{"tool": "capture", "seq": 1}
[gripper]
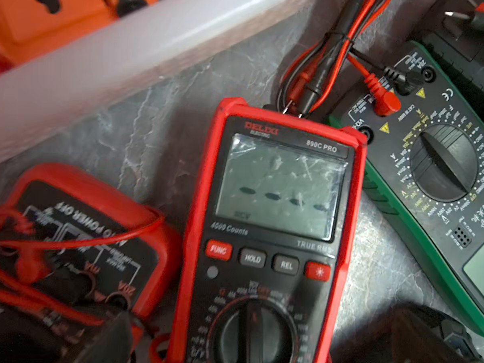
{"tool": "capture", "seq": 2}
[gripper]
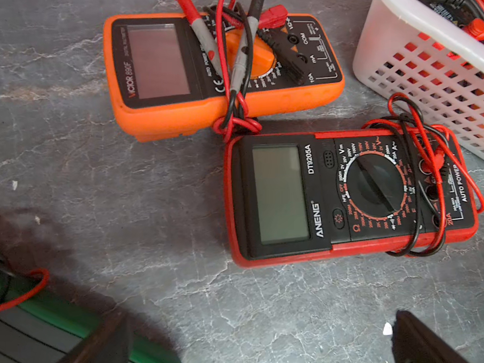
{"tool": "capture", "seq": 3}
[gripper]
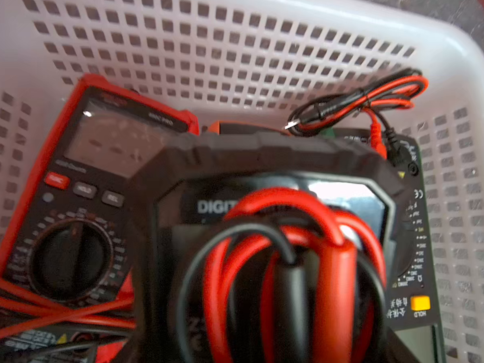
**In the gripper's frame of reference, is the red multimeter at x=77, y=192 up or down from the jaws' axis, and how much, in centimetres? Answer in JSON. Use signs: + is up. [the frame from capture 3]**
{"up_cm": 0.9}

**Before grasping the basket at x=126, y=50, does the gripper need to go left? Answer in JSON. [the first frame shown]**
{"estimate": true}

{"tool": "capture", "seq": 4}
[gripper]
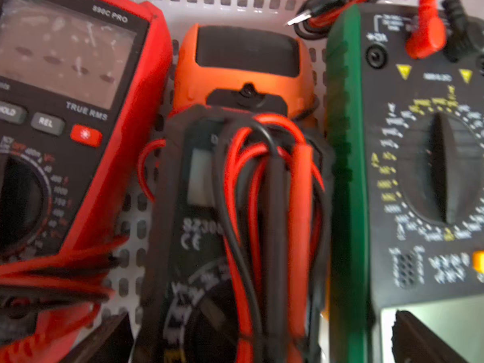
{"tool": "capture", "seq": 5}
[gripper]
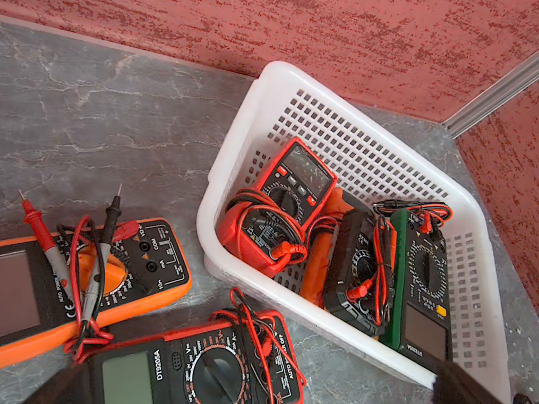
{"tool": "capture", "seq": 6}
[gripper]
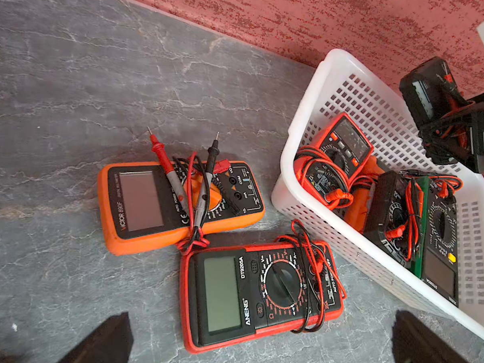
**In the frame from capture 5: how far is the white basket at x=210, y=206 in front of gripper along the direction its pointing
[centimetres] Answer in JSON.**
{"estimate_cm": 18.6}

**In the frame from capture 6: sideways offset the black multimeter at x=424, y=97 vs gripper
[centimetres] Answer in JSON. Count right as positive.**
{"right_cm": 19.3}

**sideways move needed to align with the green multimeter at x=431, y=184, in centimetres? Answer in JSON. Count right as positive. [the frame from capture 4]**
{"right_cm": 7.2}

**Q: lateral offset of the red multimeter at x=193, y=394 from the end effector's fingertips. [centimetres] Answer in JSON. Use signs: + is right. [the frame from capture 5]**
{"right_cm": -5.1}

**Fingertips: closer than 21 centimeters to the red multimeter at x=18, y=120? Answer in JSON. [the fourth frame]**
{"estimate": true}

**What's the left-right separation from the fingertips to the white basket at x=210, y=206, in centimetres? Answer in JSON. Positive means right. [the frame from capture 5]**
{"right_cm": -3.8}

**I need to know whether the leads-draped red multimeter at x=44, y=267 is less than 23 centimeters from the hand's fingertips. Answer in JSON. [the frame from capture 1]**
{"estimate": true}

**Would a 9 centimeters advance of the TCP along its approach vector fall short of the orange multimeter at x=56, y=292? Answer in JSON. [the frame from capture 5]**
{"estimate": true}

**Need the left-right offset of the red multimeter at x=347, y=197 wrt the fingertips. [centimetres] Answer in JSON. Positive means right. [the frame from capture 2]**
{"right_cm": 6.3}

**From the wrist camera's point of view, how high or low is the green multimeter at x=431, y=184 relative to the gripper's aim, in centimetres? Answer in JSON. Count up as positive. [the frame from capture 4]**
{"up_cm": 3.3}

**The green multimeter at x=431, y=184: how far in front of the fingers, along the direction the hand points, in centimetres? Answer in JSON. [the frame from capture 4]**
{"estimate_cm": 3.7}

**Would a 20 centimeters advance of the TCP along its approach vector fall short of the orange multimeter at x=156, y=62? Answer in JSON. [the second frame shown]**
{"estimate": false}

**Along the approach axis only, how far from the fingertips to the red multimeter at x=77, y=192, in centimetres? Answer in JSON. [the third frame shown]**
{"estimate_cm": 7.0}

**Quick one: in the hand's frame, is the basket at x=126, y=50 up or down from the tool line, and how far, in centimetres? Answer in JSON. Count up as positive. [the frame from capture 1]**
{"up_cm": 8.3}

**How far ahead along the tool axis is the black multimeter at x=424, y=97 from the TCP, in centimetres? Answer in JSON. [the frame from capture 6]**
{"estimate_cm": 25.8}

